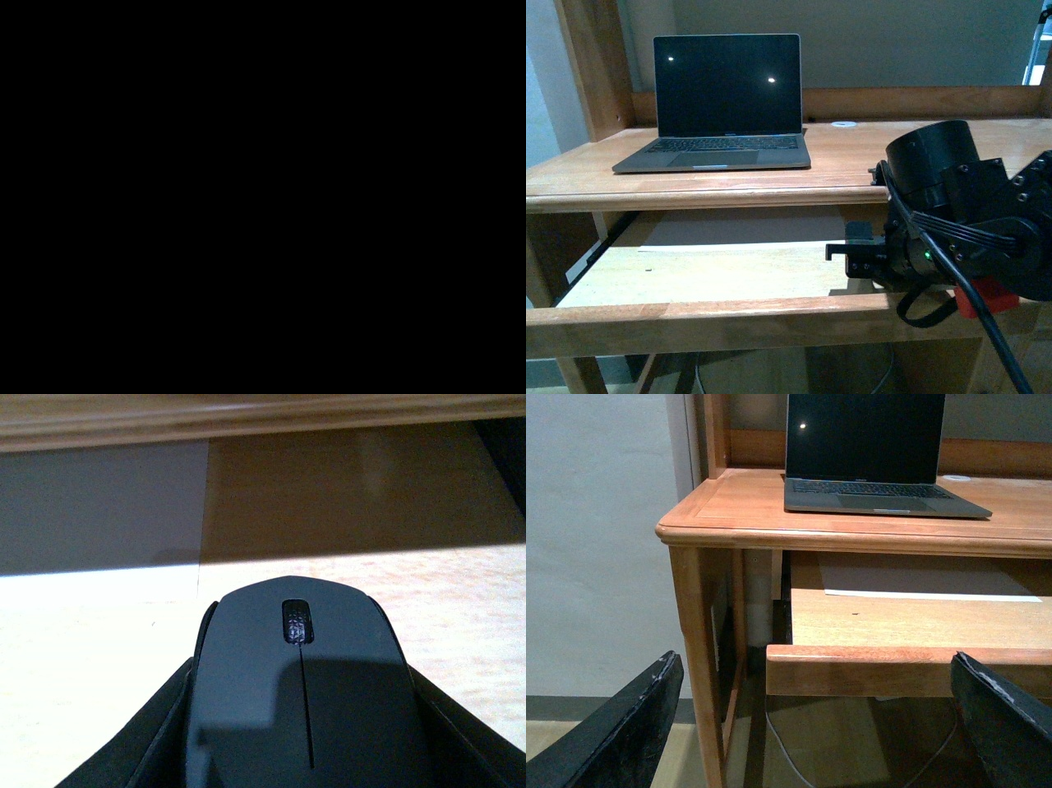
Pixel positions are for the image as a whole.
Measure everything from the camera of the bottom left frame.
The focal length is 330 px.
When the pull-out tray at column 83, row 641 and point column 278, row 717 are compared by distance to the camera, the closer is point column 278, row 717.
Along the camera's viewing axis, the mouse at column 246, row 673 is 8 cm out.
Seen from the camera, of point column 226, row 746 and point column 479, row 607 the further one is point column 479, row 607.
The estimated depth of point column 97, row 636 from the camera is 13 cm.
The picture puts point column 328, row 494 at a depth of 15 cm.
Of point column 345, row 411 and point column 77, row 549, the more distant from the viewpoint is point column 77, row 549.
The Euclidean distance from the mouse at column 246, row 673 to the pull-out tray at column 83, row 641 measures 8 cm.
